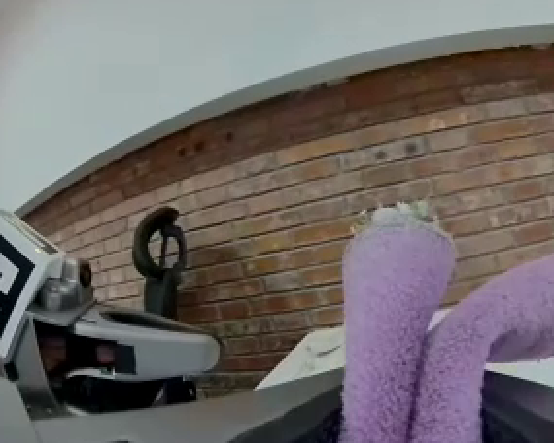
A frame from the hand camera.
Query: Report the depth difference of the spot at pixel (210, 276) with respect to the spot at pixel (393, 78). A rough figure will do.
Result: 28 cm
Query: i need the depth for the spot at pixel (539, 234)
A rough figure will do.
Result: 54 cm
Query: Along the viewing direction, how far away is the spot at pixel (352, 131)? A rough figure will do.
Result: 78 cm
Query: From the spot at pixel (315, 199), how far is the spot at pixel (496, 271)? A rough figure will do.
Result: 54 cm
Query: Depth estimate for the spot at pixel (315, 199), please. A rough figure will do.
Result: 83 cm
